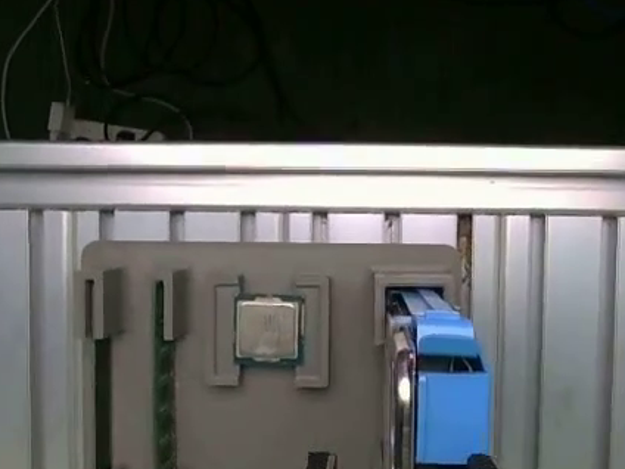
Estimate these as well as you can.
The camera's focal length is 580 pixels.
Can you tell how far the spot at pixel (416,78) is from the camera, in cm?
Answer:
About 113.3 centimeters
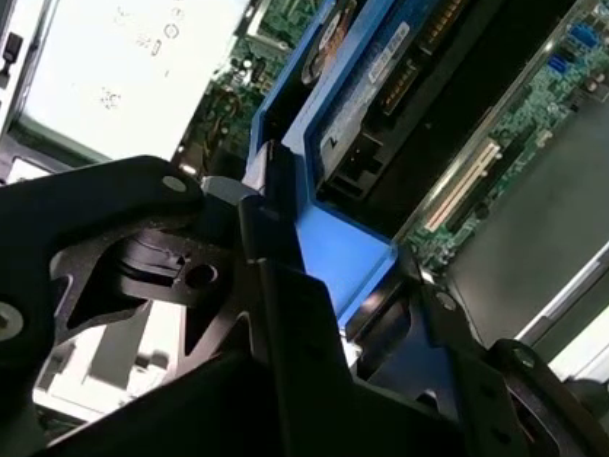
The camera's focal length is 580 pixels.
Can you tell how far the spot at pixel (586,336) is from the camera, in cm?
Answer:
About 57.5 centimeters
